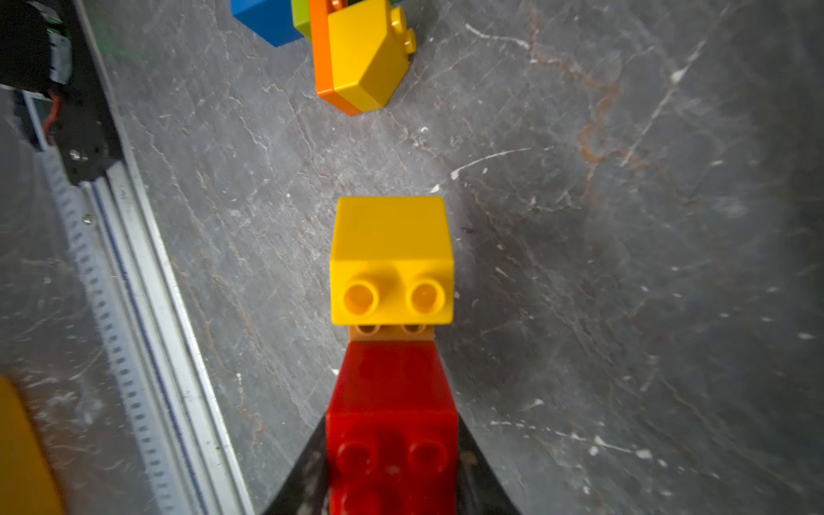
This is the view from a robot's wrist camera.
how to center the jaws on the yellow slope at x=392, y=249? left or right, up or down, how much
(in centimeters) Left 0.2 cm / up 5.3 cm.
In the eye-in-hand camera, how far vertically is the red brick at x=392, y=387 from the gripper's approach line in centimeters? Up 2.5 cm.
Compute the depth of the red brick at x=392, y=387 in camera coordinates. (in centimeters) 7.7 cm.
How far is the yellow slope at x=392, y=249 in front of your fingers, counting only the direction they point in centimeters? 1.2 cm.
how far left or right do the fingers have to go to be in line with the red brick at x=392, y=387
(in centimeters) Left 0.2 cm.
